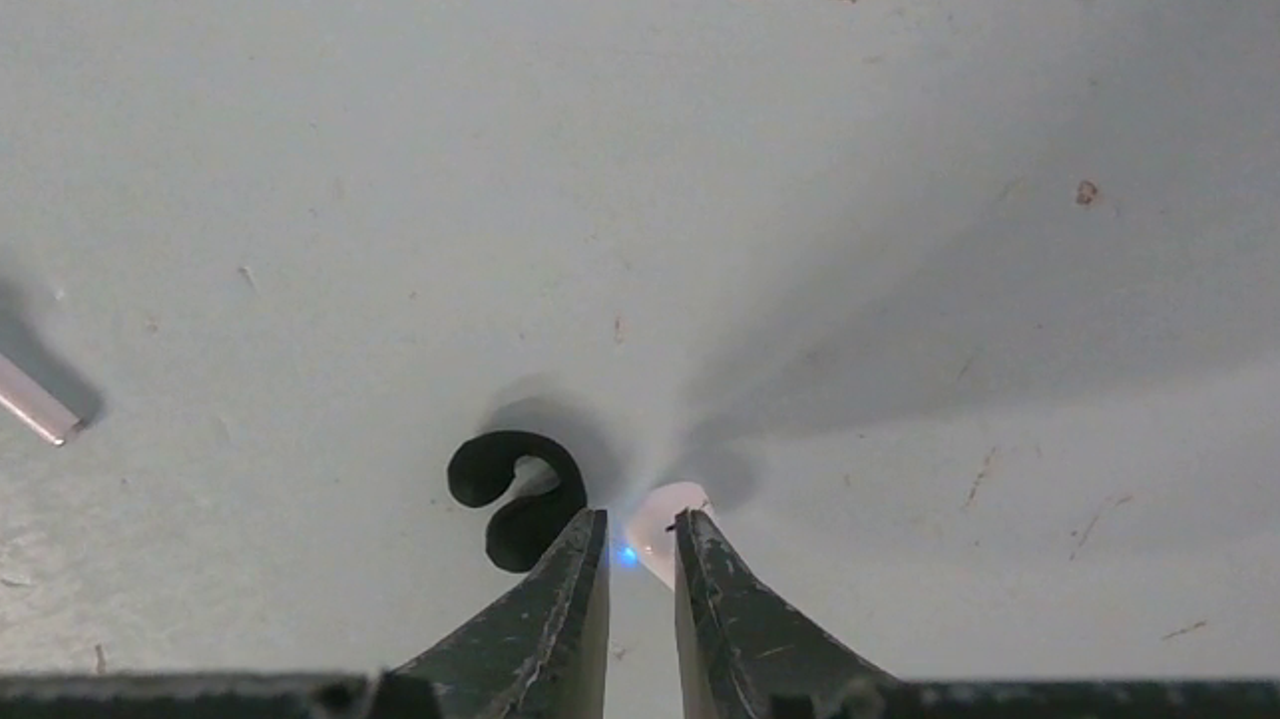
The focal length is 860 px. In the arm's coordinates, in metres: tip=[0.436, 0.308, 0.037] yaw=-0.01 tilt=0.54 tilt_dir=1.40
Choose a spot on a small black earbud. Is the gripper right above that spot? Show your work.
Small black earbud: at (534, 514)
Spot straight below the gripper: (632, 482)
Error right in the picture: about -0.019 m
Error up in the picture: about -0.004 m
Picture right, in the arm's axes = (cos(yaw), sin(yaw)) = (cos(-0.01), sin(-0.01)) = (1.000, -0.010)
Picture up, in the arm's axes = (-sin(yaw), cos(yaw)) = (0.010, 1.000)
Move = error right * picture right + error up * picture up = -0.019 * (1.000, -0.010) + (-0.004) * (0.010, 1.000) = (-0.019, -0.004) m
Target = tip + move = (0.436, 0.308) + (-0.019, -0.004) = (0.417, 0.304) m
Length of the move = sqrt((-0.019)^2 + (-0.004)^2) = 0.019 m
Lined up (within 0.02 m)? 0.019 < 0.02, so yes
